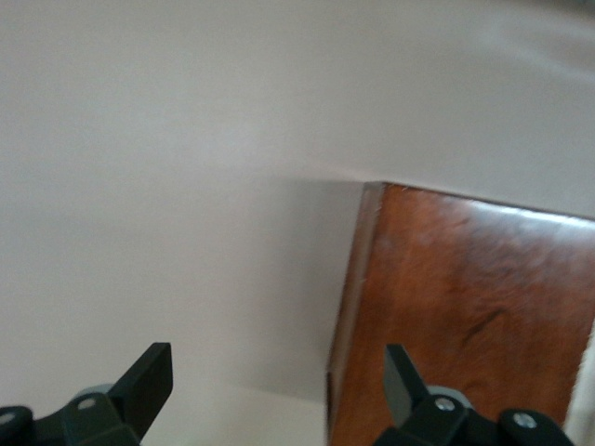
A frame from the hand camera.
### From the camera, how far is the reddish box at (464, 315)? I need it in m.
Depth: 0.402 metres.

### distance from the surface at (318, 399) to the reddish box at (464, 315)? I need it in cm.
36.2 centimetres

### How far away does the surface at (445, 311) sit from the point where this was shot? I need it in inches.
Approximately 15.9 inches.

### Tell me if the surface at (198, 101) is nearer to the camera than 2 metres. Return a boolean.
True

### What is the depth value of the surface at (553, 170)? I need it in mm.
Approximately 578 millimetres.

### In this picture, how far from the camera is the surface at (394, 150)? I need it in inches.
About 23.4 inches.

